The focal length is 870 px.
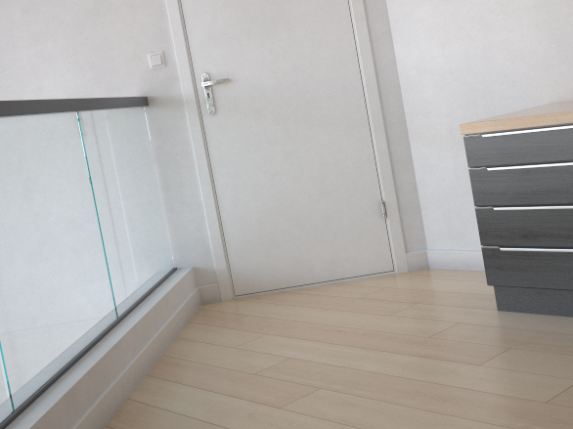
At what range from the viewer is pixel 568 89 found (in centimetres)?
355

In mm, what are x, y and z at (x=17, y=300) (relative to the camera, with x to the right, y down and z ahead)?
(-803, 255, 2654)

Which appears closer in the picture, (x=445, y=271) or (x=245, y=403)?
(x=245, y=403)

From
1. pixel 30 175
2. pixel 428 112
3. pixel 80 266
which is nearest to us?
pixel 30 175

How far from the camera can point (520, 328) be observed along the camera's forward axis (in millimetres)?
3112

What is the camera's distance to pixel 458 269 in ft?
13.9

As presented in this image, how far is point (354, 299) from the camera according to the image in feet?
13.2

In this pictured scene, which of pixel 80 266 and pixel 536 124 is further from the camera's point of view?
pixel 80 266

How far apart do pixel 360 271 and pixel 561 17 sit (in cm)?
163

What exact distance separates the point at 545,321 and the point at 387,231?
1.37 m

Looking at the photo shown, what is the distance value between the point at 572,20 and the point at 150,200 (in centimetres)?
212

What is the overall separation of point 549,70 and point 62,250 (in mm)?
2095

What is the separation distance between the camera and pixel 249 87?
4.34 meters

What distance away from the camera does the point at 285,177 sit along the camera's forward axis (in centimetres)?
439

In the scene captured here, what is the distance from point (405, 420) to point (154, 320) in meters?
1.51

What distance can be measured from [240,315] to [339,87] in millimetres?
1219

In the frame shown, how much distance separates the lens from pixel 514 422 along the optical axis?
91.4 inches

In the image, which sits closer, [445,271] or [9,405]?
[9,405]

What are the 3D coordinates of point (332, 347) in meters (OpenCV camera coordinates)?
(0.18, 0.50, 3.32)

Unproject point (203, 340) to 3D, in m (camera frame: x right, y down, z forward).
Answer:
(-0.35, 0.54, 3.79)

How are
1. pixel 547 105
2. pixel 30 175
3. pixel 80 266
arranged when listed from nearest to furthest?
pixel 30 175, pixel 80 266, pixel 547 105

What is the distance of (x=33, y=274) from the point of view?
2797 millimetres

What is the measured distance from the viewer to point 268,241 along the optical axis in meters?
4.45
